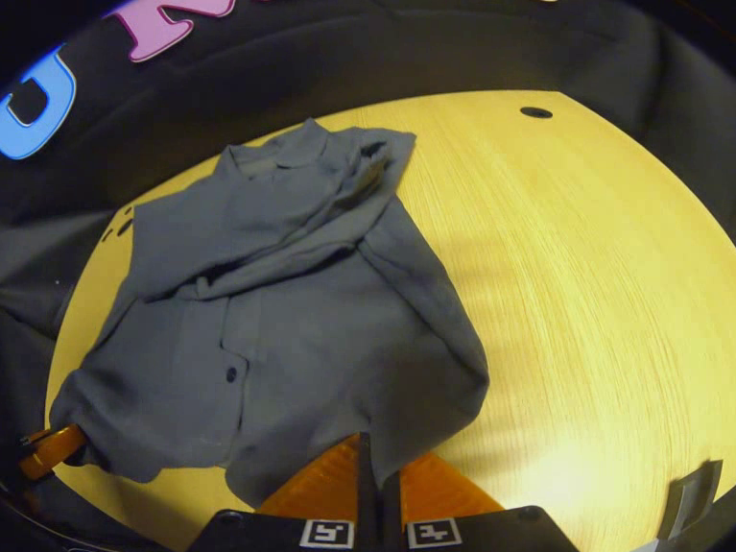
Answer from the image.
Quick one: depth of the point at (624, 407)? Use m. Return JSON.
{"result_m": 0.134}
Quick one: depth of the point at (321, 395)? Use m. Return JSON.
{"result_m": 0.193}
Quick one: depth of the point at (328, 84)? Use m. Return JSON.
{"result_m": 0.439}
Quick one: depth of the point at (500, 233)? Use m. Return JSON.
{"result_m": 0.250}
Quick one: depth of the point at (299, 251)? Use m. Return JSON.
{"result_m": 0.250}
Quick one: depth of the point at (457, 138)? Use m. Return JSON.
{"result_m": 0.362}
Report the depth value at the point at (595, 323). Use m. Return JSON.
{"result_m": 0.178}
